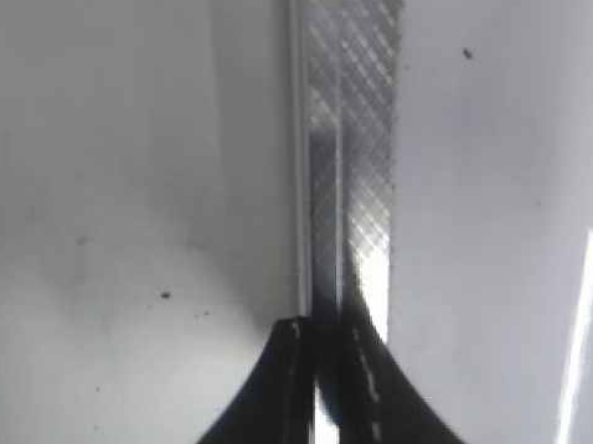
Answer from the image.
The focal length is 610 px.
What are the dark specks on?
The pale grey surface

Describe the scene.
A blurry close-up shows a pale grey surface with scattered dark specks. A shiny metallic strip with a crosshatched texture runs down the middle. Dark gripper fingers reach up from the bottom edge.

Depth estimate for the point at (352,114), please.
4.0 inches

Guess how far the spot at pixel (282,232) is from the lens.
4.4 inches

